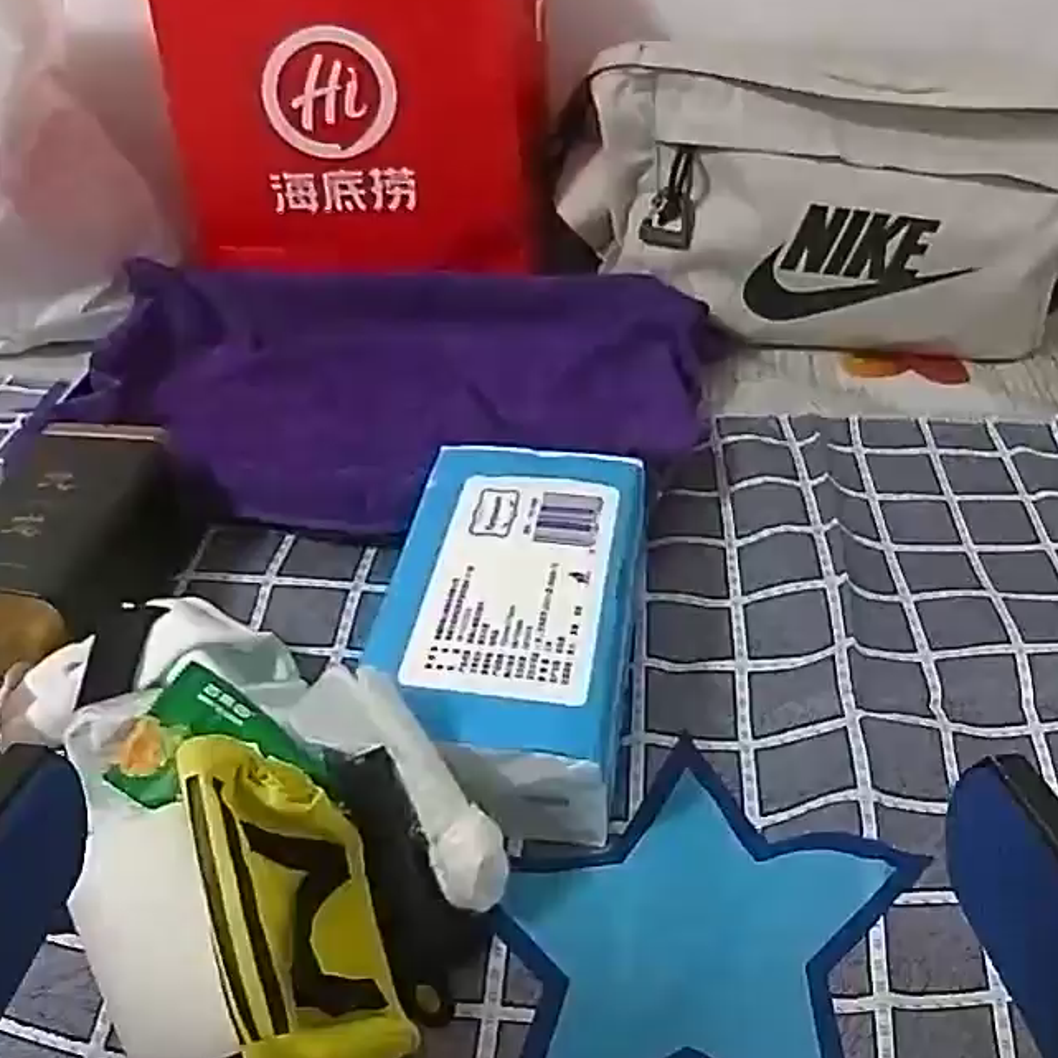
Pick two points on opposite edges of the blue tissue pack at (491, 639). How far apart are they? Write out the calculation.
True size: about 9.3 cm
Edge pixels: (374, 627), (633, 654)
Size in the image = sqrt((633 - 374)^2 + (654 - 627)^2) = 260 px
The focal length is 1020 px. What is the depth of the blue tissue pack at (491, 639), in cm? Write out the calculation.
Distance from the camera = focal length * true size / size in the image = 1020 * 9.3 / 260 = 36.5 cm
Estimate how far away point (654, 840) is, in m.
0.343
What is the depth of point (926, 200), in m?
0.554
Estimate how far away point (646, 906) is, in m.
0.320
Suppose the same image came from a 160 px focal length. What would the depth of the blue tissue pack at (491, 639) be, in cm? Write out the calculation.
Distance from the camera = focal length * true size / size in the image = 160 * 9.3 / 260 = 5.7 cm
